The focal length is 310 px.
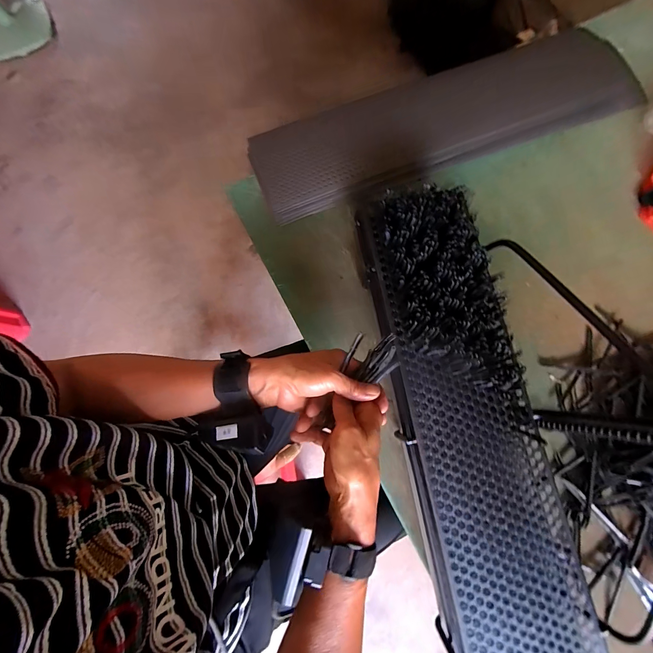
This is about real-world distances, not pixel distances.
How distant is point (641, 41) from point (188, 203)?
119.6cm

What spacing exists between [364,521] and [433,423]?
0.449 feet

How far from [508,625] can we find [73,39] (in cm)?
200.9

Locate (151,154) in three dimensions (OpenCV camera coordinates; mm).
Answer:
(-640, -633, 1142)

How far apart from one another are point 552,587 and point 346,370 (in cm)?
30.2

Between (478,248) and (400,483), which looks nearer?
(478,248)

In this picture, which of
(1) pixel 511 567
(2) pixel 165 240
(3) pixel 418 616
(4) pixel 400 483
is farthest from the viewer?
(2) pixel 165 240

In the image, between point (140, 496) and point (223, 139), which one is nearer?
point (140, 496)

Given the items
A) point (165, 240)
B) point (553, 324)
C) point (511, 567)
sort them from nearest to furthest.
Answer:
1. point (511, 567)
2. point (553, 324)
3. point (165, 240)

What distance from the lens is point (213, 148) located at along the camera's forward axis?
3.738ft

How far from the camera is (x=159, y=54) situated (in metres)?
1.182

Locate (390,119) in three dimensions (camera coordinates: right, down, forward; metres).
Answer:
(0.103, -0.334, 0.498)

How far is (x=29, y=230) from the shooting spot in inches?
42.78

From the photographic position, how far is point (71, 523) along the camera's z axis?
202mm

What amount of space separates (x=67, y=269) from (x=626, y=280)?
147.7 centimetres

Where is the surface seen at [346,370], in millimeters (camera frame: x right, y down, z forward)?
(21, 46, 330)

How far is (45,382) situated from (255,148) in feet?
1.392

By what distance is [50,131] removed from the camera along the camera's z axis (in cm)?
110.6

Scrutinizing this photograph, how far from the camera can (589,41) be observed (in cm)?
54.4

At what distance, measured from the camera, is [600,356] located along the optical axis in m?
0.444

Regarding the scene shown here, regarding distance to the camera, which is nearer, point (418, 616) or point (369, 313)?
point (369, 313)

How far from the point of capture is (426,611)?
85.8 cm

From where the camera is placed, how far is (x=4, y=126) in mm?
1112
